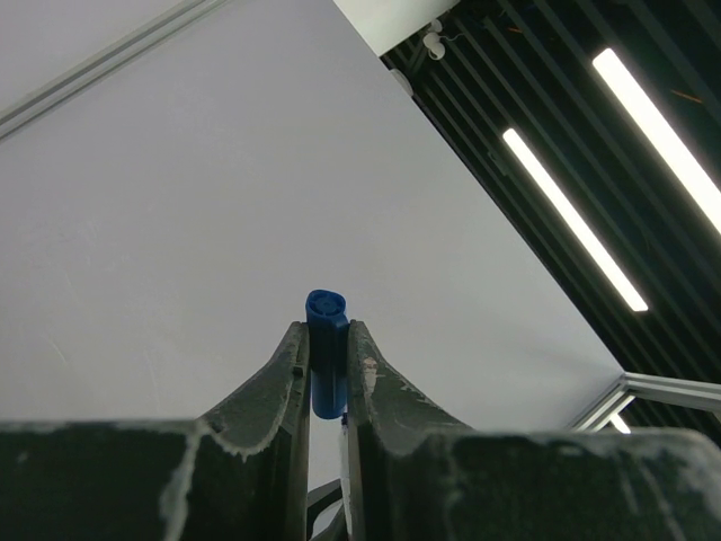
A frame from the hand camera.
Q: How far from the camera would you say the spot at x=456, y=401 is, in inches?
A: 33.5
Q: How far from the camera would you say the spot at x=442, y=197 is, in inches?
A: 35.2
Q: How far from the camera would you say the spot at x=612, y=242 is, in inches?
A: 91.2
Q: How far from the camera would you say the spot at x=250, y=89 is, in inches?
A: 34.1
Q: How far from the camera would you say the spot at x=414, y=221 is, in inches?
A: 34.6
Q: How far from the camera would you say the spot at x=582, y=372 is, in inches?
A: 35.1
